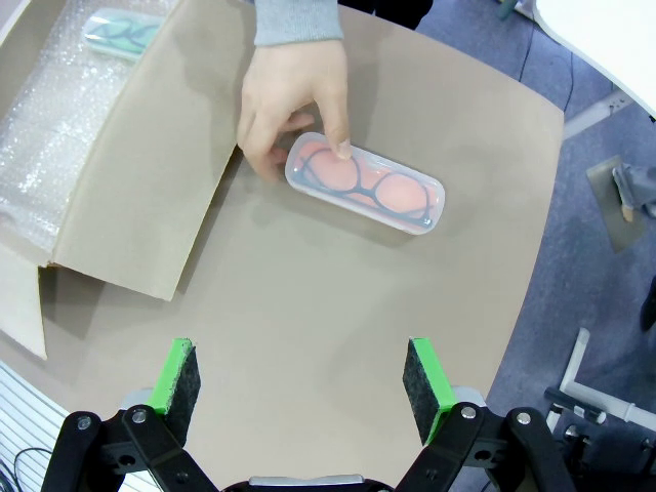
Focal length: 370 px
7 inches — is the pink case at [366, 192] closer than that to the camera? no
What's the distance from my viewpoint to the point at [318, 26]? It's about 10.3 inches away.
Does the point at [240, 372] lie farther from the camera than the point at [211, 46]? yes
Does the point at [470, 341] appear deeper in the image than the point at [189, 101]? yes
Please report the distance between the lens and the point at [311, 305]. The point at [311, 305] sits about 14.7 inches away.
